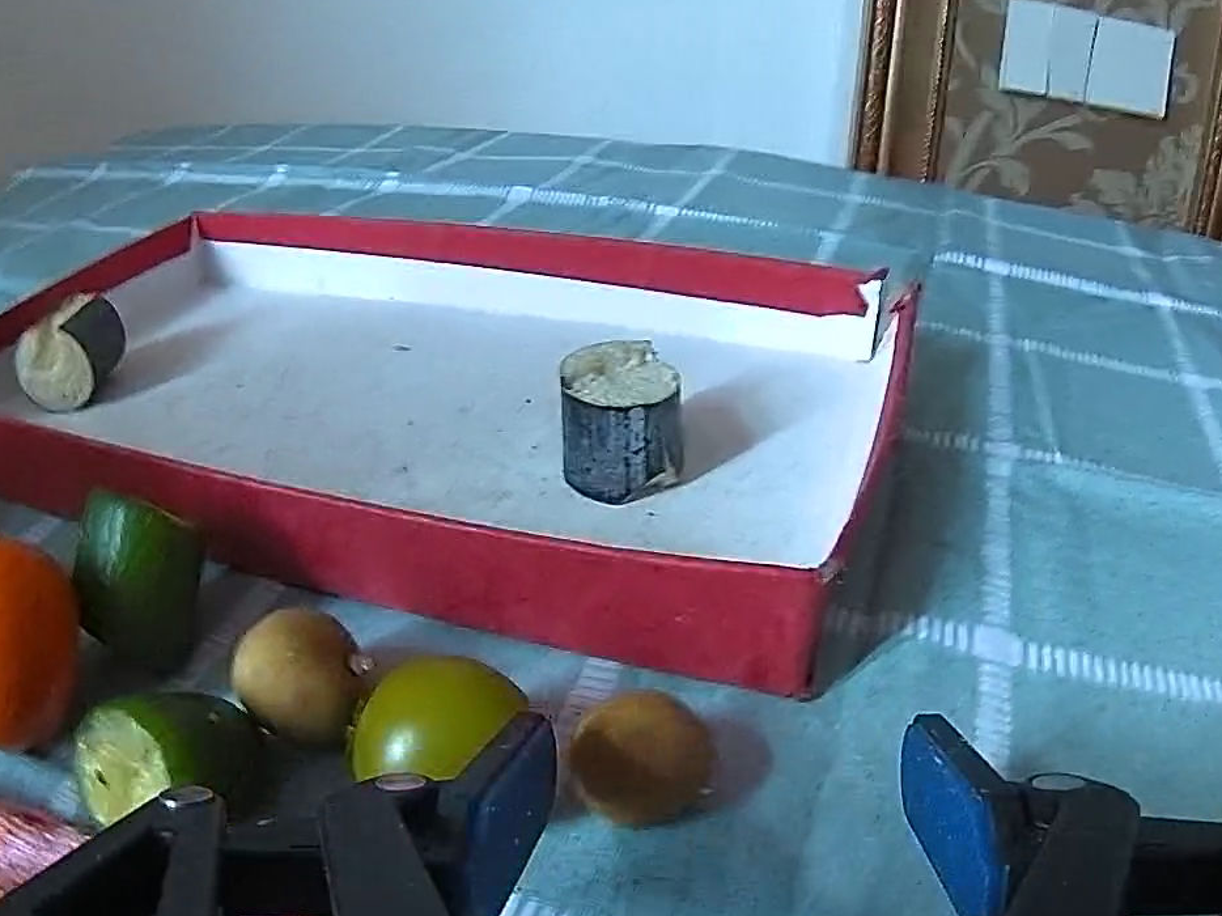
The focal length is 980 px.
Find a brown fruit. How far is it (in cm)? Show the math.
Position in the image: (639, 758)
Edge pixels: (640, 690), (640, 827)
Size in the image = 827 - 690 = 137 px
Real size ≈ 2.6 cm
Depth = focal length * real size / size in the image = 980 * 2.6 / 137 = 18.6 cm
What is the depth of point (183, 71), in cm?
84.5
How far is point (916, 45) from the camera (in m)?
0.788
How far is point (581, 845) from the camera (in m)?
0.173
